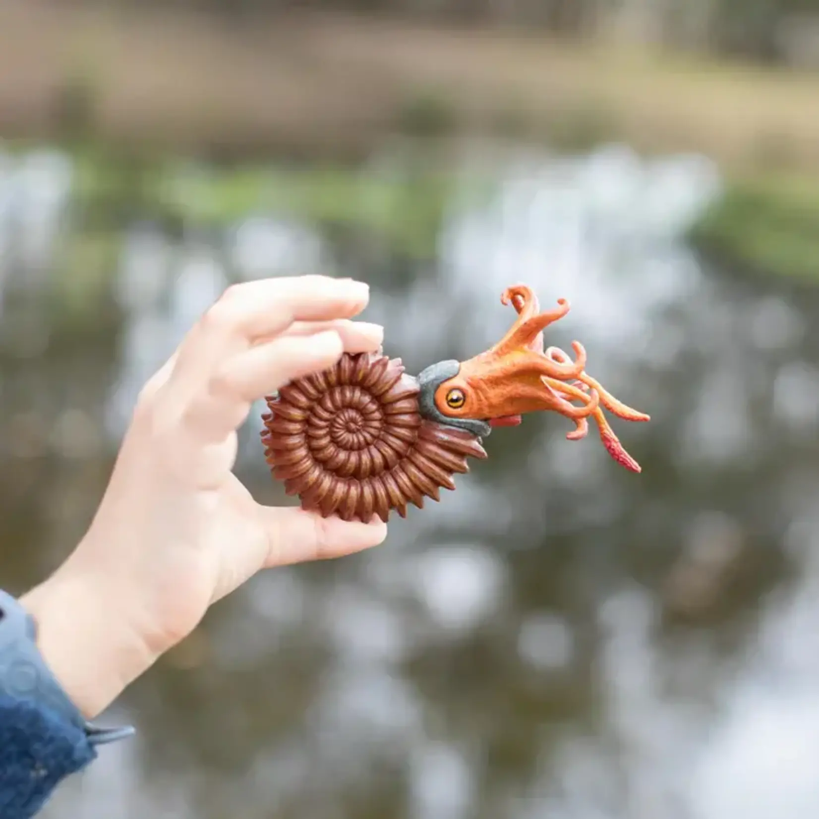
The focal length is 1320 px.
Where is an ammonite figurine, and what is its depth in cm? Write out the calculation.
Location: (426, 418)
Opposite edges: (268, 461), (590, 376)
Apparent span = sqrt((590 - 268)^2 + (461 - 376)^2) = 333 px
Actual span ≈ 9.5 cm
Depth = focal length * actual span / apparent span = 1320 * 9.5 / 333 = 37.7 cm
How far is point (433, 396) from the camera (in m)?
0.379
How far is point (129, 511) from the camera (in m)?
0.337
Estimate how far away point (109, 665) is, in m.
0.339
